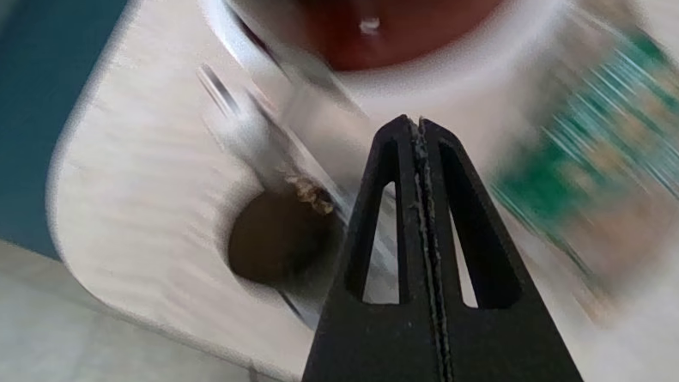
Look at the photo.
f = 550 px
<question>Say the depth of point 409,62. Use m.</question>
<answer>0.256 m</answer>
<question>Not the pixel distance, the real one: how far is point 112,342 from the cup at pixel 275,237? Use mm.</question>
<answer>1211 mm</answer>
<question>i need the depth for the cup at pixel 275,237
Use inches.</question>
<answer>13.2 in</answer>
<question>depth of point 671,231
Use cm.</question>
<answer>38.0 cm</answer>
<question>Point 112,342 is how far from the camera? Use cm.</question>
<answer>138.0 cm</answer>
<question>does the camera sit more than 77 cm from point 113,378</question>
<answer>Yes</answer>
